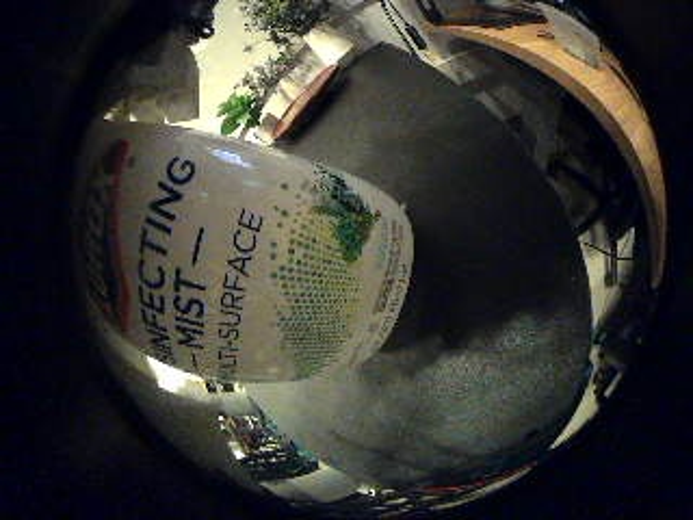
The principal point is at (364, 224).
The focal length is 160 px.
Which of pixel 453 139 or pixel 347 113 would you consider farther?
pixel 347 113

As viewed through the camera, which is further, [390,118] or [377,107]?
[377,107]

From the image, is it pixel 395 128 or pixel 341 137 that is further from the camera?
pixel 341 137

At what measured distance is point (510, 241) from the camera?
6.2cm

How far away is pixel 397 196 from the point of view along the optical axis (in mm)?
112

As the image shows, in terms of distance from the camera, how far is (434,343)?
0.067 m

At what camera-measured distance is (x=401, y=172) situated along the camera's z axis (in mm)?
115

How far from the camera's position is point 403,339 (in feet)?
0.251

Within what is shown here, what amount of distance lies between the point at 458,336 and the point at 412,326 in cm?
2.5

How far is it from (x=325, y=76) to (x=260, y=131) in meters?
0.254

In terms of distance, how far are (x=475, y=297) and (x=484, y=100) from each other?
13.6 centimetres

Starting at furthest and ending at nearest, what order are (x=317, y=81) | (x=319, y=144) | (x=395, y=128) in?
(x=317, y=81) > (x=319, y=144) > (x=395, y=128)

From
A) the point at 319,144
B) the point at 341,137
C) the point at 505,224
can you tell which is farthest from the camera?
the point at 319,144

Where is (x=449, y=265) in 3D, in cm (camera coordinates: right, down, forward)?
(4.2, 2.4, 7.7)

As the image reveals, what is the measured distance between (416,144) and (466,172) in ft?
0.154

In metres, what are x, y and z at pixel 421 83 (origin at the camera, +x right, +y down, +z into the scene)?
(0.056, -0.146, 0.138)

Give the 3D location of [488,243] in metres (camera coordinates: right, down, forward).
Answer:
(0.059, 0.012, 0.068)

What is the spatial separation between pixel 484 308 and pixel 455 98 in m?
0.150

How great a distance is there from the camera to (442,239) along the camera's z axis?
84mm

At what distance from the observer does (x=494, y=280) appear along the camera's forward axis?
6.1 cm

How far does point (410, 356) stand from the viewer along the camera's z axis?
0.231 feet

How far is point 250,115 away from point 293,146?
21.7cm

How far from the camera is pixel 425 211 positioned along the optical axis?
0.095m
